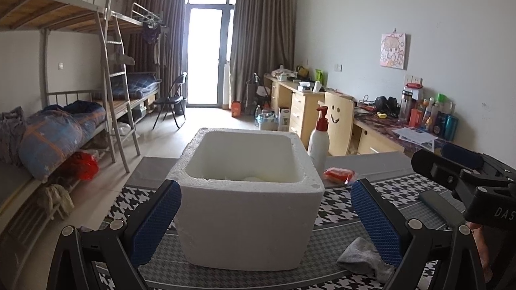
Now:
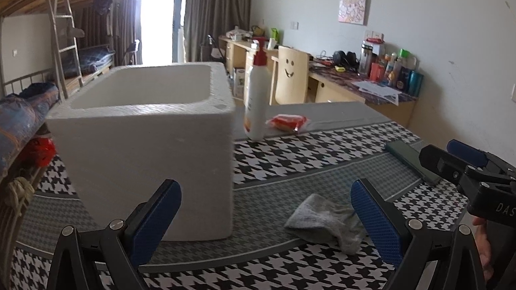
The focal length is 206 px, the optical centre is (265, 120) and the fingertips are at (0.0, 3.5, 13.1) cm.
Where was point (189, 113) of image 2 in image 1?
[297, 191]
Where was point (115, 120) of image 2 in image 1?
[239, 194]
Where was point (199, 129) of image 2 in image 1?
[299, 201]
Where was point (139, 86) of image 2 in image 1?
[229, 151]
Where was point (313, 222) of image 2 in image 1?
[358, 258]
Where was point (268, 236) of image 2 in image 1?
[324, 268]
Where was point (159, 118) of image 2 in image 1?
[276, 194]
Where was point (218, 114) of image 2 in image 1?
[315, 193]
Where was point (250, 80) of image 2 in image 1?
[312, 142]
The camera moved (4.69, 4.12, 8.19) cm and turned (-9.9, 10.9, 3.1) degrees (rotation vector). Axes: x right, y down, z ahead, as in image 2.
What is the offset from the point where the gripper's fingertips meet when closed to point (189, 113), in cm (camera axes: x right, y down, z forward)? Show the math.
Match in image 1: (297, 191)
Lens distortion: too large to triangulate
Estimated depth ~ 12.9 cm
Right of the camera ~ -5.0 cm
Down from the camera ~ -0.5 cm
From the fingertips = (right, down, depth) - fingertips = (-5.0, -0.5, 12.9) - (0.0, 3.5, 13.1) = (-5.0, -4.0, -0.2) cm
If I closed now, would that point be between the fingertips? no
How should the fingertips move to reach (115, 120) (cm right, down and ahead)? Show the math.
Match in image 1: (239, 194)
Lens distortion: too large to triangulate
Estimated depth ~ 11.5 cm
Right of the camera ~ -10.4 cm
Down from the camera ~ 0.0 cm
From the fingertips = (right, down, depth) - fingertips = (-10.4, 0.0, 11.5) - (0.0, 3.5, 13.1) = (-10.4, -3.5, -1.6) cm
If I closed now, would that point be between the fingertips? no
